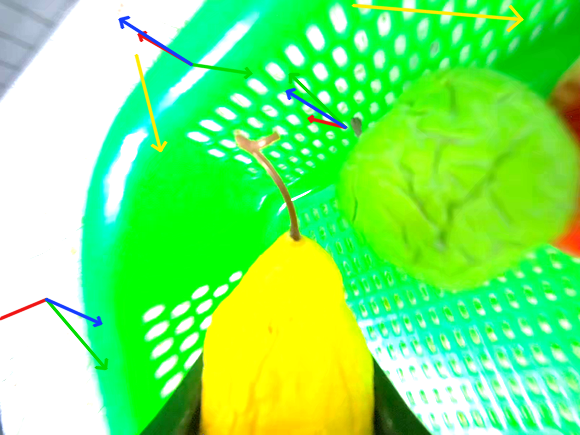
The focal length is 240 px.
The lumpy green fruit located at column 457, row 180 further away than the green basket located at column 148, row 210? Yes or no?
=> No
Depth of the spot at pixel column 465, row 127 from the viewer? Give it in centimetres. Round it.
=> About 6 centimetres.
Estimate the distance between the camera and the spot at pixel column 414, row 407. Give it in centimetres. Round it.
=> Close to 6 centimetres.
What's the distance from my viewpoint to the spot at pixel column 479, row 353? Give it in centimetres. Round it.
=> Roughly 12 centimetres.
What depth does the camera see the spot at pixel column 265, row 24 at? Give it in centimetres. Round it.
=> Looks like 6 centimetres.
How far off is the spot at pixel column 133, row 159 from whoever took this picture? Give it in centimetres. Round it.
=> That's 9 centimetres.
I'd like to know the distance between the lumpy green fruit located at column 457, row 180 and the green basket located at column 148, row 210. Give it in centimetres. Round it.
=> My estimate is 11 centimetres.
